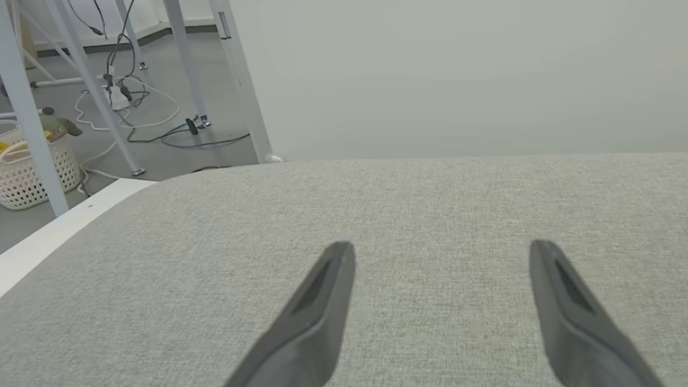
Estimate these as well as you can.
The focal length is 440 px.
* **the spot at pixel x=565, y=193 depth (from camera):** 30 cm
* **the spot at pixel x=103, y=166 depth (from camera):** 143 cm
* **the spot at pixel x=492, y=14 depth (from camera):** 52 cm
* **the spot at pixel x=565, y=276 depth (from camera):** 8 cm
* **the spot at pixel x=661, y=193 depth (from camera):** 28 cm
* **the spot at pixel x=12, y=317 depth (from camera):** 31 cm
